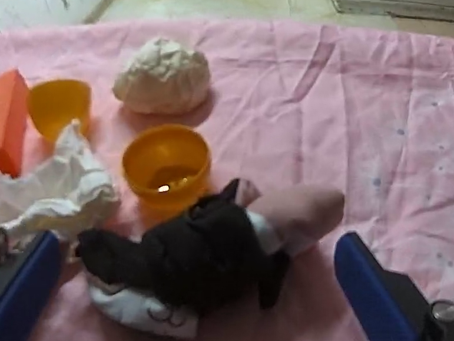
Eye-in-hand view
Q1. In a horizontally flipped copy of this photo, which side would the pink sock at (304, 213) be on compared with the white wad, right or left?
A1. Left.

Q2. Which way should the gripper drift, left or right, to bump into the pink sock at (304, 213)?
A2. Right.

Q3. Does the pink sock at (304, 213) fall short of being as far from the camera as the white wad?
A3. Yes.

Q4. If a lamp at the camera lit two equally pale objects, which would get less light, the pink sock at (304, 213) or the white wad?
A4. The white wad.

